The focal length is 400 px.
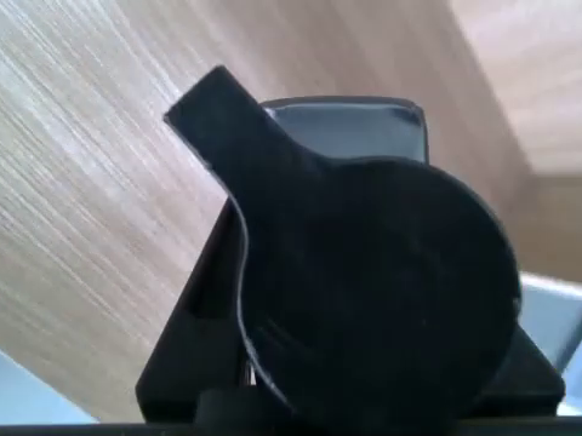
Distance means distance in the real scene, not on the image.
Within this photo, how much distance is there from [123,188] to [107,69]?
0.252 feet

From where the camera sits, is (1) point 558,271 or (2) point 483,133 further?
(2) point 483,133

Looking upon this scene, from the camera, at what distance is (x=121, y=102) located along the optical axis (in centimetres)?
25.5

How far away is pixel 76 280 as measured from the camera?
25.1 centimetres

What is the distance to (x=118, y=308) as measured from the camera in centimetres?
26.3

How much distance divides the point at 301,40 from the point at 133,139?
15.0 cm

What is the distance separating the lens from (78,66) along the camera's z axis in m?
0.242

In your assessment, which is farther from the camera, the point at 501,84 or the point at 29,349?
the point at 501,84

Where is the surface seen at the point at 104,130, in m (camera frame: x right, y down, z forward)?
(-0.121, -0.057, 0.252)

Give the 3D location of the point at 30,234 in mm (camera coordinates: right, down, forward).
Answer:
(-160, 10, 238)

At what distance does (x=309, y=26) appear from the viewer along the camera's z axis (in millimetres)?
310

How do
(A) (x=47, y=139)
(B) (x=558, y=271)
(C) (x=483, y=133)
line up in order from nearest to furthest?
1. (A) (x=47, y=139)
2. (B) (x=558, y=271)
3. (C) (x=483, y=133)

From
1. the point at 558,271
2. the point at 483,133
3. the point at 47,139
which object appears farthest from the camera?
the point at 483,133

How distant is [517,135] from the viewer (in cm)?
39.0

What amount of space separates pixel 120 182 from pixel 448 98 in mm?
304

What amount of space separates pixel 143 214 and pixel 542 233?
316 millimetres

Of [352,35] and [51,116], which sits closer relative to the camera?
[51,116]

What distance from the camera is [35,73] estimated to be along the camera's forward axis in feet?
0.763

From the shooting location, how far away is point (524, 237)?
338mm

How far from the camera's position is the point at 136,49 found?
25.6 centimetres

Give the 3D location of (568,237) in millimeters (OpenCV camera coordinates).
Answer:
(216, 16, 311)

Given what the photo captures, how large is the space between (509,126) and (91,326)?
0.405 m

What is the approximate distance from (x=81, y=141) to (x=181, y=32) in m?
0.100
